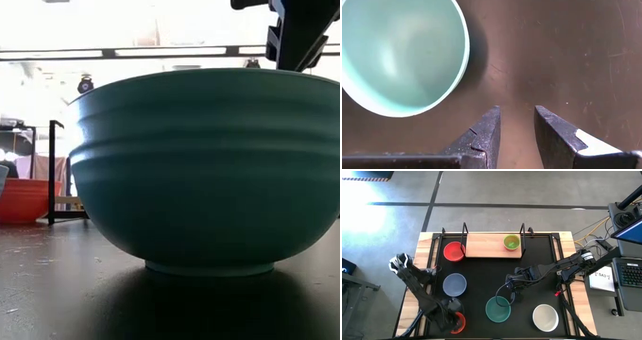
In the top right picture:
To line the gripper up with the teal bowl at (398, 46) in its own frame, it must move 1.8 centimeters up.
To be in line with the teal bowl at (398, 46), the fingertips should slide 15.6 centimeters to the left.
